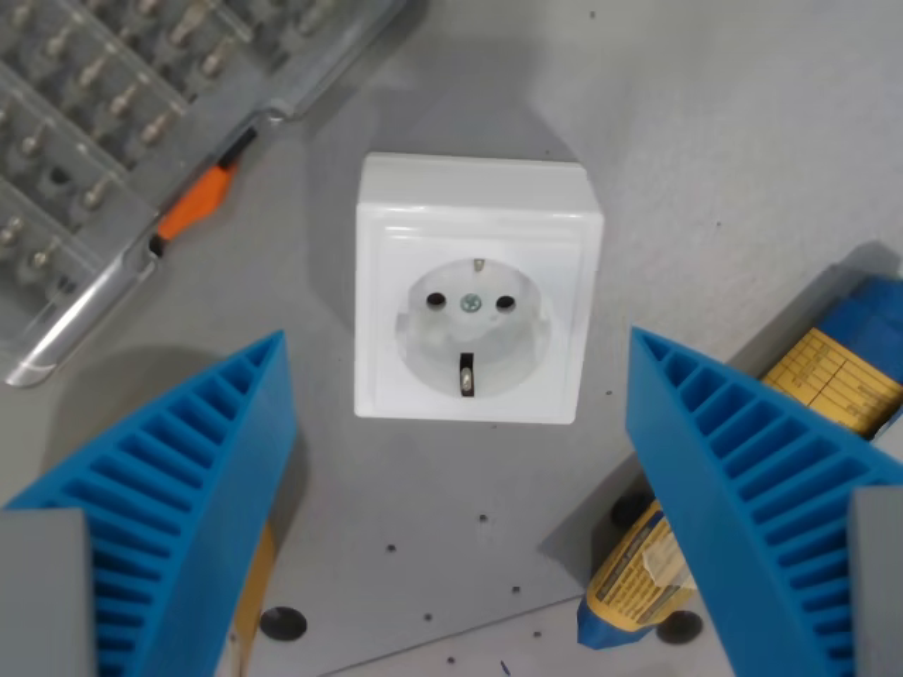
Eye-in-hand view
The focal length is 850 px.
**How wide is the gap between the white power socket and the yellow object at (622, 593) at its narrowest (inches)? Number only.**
2.6

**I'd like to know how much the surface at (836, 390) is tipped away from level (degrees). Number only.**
48

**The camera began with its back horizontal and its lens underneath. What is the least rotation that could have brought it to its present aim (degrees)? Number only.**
27

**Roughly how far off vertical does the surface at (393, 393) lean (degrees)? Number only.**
86

